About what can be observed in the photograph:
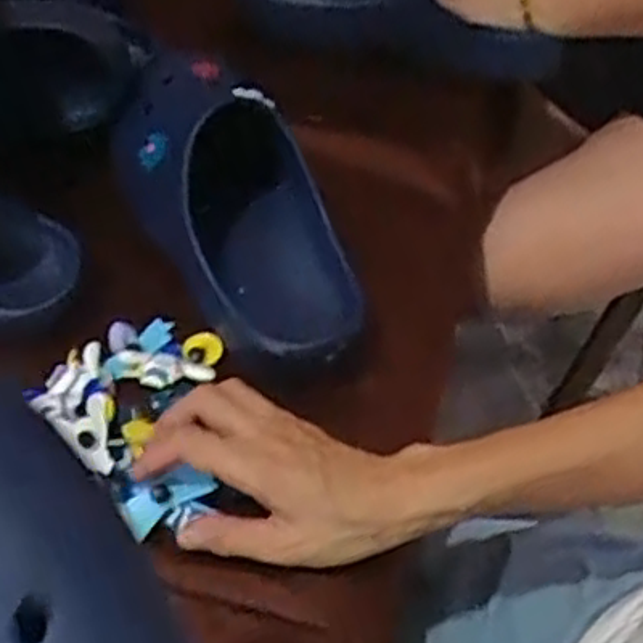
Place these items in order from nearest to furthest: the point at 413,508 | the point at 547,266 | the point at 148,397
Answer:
the point at 413,508
the point at 148,397
the point at 547,266

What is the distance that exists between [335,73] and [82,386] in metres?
0.348

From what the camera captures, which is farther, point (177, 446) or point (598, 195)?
point (598, 195)

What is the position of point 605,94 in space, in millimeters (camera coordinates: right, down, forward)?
(215, -173, 743)

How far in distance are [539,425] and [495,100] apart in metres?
0.363

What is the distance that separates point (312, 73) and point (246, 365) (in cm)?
27.4

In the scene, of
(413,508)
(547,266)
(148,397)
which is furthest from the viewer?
(547,266)

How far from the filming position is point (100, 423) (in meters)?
0.539

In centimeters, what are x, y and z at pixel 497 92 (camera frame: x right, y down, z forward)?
(14.0, -18.3, 77.6)

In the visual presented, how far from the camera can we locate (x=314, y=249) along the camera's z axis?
684 millimetres

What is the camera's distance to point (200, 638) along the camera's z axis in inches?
19.15

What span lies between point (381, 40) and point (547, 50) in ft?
0.443

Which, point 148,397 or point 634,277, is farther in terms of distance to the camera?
point 634,277

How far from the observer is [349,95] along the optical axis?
2.599 ft

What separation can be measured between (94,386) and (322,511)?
0.595 ft

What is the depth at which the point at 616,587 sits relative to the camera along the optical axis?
586 millimetres

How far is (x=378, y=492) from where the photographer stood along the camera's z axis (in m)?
0.477

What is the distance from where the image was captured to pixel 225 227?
26.28 inches

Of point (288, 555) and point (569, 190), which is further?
point (569, 190)

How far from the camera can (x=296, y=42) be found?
2.483 feet

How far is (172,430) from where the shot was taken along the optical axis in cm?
50.8

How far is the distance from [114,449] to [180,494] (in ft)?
0.174

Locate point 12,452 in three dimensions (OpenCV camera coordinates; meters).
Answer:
(-0.080, 0.034, 0.244)
